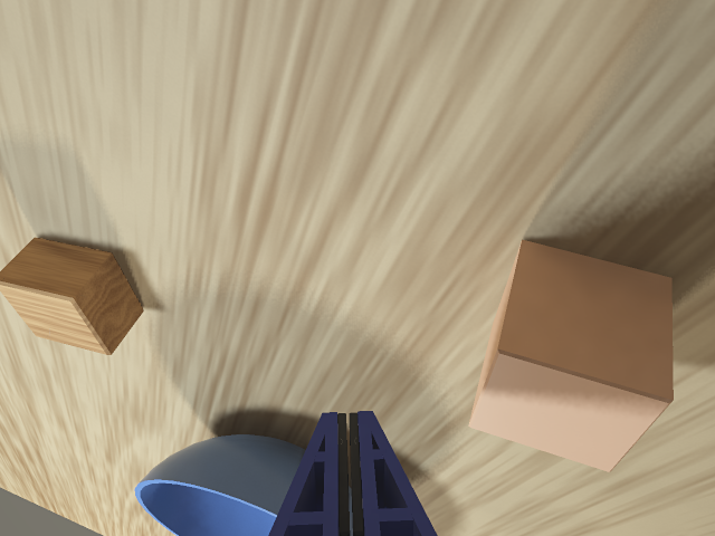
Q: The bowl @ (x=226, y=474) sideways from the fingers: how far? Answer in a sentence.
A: My estimate is 5.3 cm left.
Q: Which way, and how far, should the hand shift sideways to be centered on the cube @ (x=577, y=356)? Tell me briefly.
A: From here, 5.2 cm right.
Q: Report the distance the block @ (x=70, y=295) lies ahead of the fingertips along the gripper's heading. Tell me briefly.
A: Looks like 8.6 cm.
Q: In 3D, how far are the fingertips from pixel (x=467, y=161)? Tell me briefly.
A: Looks like 7.3 cm.
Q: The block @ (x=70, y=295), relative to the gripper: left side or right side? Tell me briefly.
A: Confirmed: left.
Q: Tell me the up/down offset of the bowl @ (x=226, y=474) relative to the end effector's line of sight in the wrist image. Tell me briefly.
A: 10.3 cm down relative to the gripper axis.
